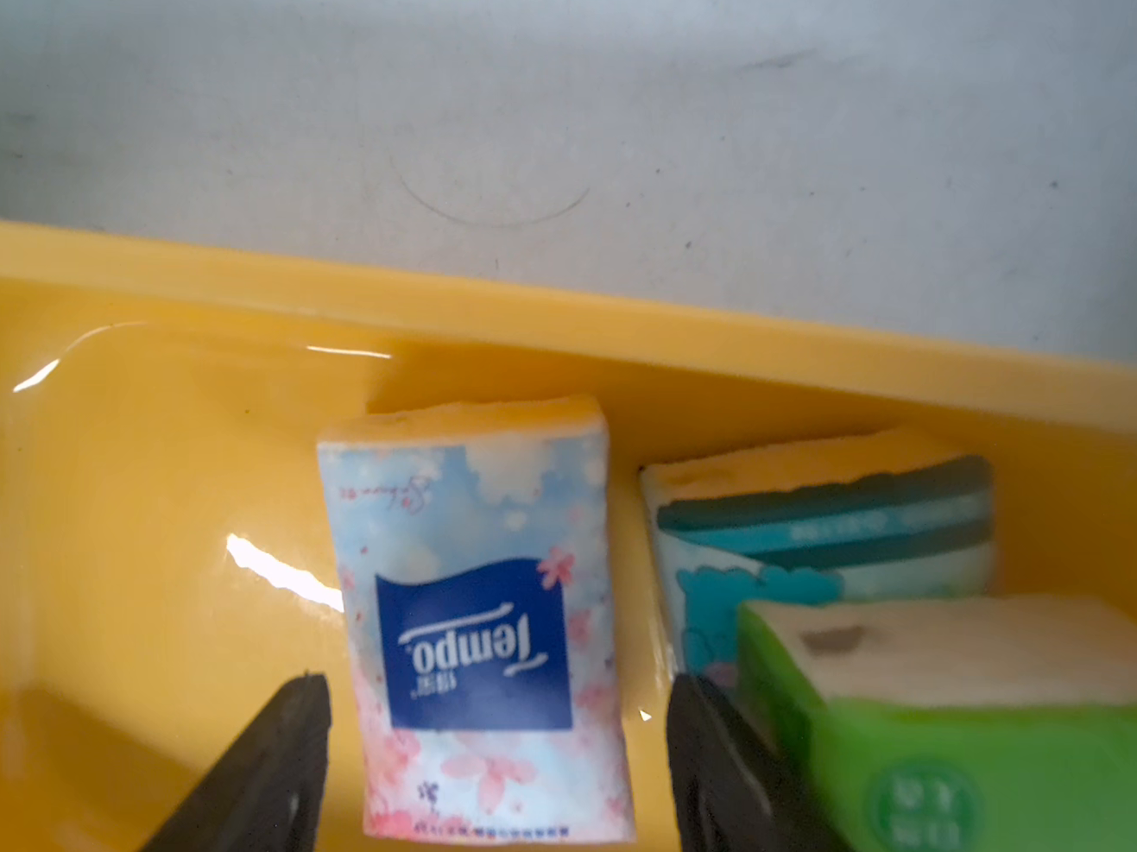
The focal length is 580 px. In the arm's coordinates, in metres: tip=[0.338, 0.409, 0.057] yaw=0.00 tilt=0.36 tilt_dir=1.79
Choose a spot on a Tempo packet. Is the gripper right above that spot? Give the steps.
Tempo packet: at (473, 621)
Spot straight below the gripper: (504, 705)
Error right in the image ≈ -0.005 m
Error up in the image ≈ 0.014 m
Image right, in the arm's axes = (cos(yaw), sin(yaw)) = (cos(0.00), sin(0.00)) = (1.000, 0.000)
Image up, in the arm's axes = (-sin(yaw), cos(yaw)) = (0.000, 1.000)
Move = error right * image right + error up * image up = -0.005 * (1.000, 0.000) + 0.014 * (0.000, 1.000) = (-0.005, 0.014) m
Goal = tip + move = (0.338, 0.409) + (-0.005, 0.014) = (0.333, 0.423) m
Distance to move = sqrt((-0.005)^2 + 0.014^2) = 0.015 m
Lined up (within 0.02 m)? 0.015 < 0.02, so yes
